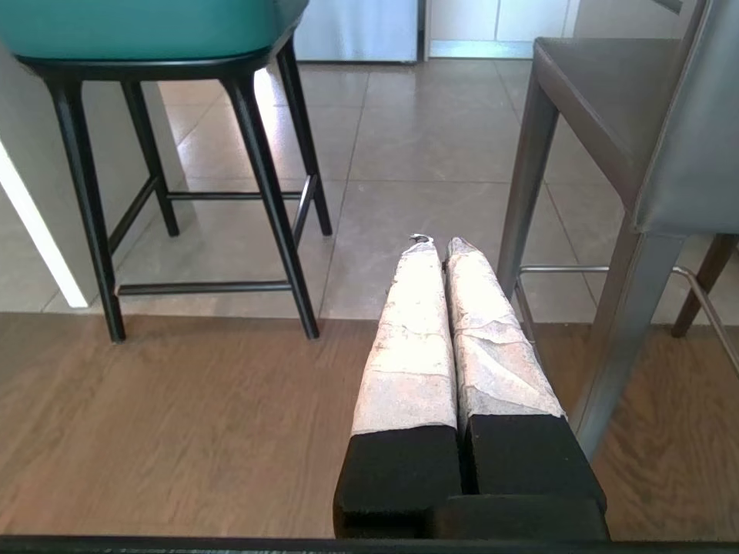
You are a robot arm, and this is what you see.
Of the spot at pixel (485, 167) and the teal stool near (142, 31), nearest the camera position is the teal stool near (142, 31).
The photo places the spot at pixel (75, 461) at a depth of 84.7 centimetres.
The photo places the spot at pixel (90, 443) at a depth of 87.1 centimetres.
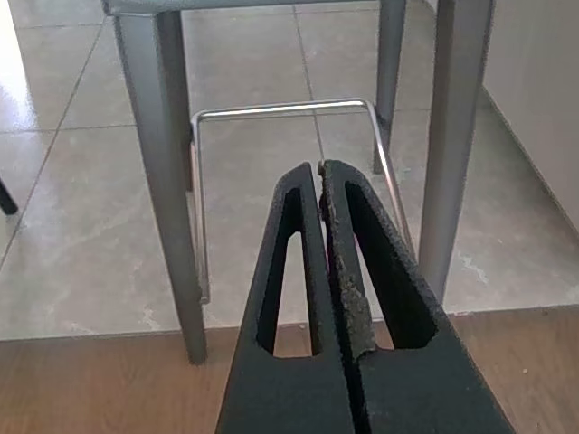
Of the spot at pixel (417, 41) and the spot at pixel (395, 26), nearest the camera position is the spot at pixel (395, 26).
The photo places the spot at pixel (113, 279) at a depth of 100.1 centimetres.
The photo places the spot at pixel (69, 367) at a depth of 87.4 centimetres.
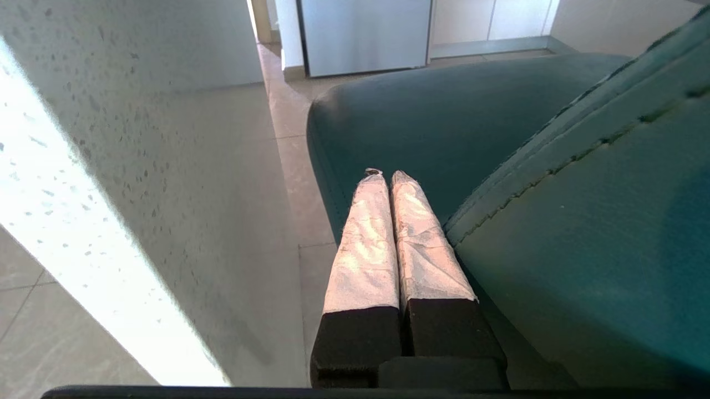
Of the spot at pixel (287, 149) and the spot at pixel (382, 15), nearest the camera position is the spot at pixel (287, 149).
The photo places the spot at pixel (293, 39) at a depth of 172.7 centimetres.
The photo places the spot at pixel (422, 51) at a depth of 190.6 centimetres.
